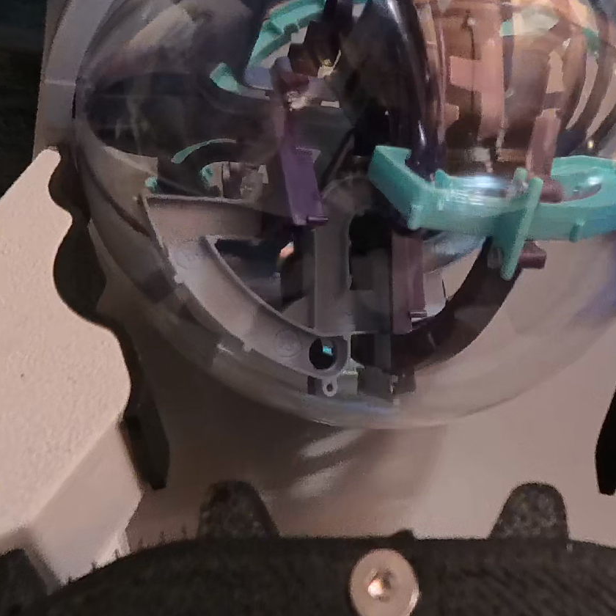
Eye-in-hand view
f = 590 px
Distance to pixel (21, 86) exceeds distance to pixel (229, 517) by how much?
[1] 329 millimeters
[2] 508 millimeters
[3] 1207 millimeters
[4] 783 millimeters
[3]
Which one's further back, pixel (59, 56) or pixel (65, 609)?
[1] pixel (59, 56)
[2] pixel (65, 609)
[1]
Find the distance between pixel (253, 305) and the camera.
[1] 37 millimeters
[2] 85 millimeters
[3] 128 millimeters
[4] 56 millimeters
[3]
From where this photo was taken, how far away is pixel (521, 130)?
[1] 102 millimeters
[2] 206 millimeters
[1]
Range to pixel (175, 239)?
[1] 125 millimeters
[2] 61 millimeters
[1]
